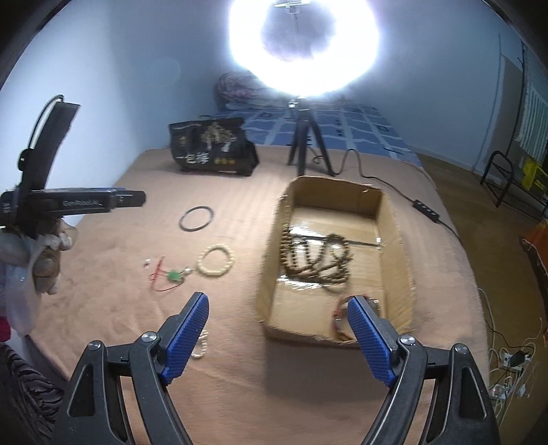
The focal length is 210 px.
How far would I have to move to get from pixel (x=378, y=211) to pixel (x=341, y=62) in a straight line (metres)? Answer: 0.280 m
How far would I have to move to get from pixel (x=182, y=78) to pixel (x=434, y=165) in a straight line (metres)? Answer: 1.828 m
How far would I have to move to get from pixel (x=370, y=73) to pixel (x=390, y=111) in a straight line (metres)? Answer: 0.349 m
Which sits closer to the camera, pixel (x=378, y=211) or pixel (x=390, y=111), in this frame? Answer: Pixel (x=378, y=211)
What's the camera's distance to pixel (x=341, y=62) (metres)? Answer: 0.255 m
